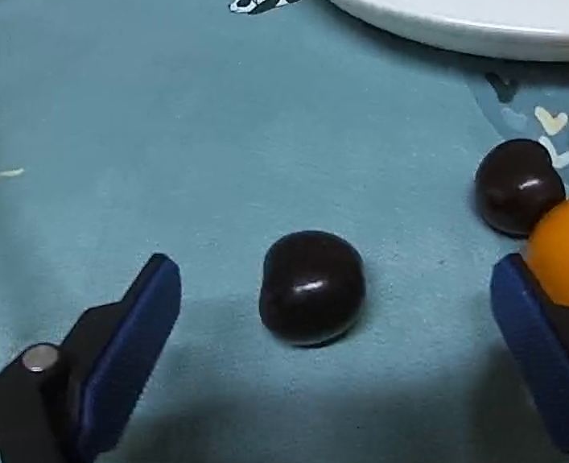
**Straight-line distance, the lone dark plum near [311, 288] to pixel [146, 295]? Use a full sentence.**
Measured point to point, the lone dark plum near [311, 288] and pixel [146, 295] are 4.5 centimeters apart.

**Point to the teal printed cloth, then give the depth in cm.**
[140, 99], 21.5 centimeters

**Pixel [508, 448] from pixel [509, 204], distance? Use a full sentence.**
Pixel [508, 448] and pixel [509, 204] are 7.0 centimeters apart.

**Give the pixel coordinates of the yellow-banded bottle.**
I can't see the yellow-banded bottle here.

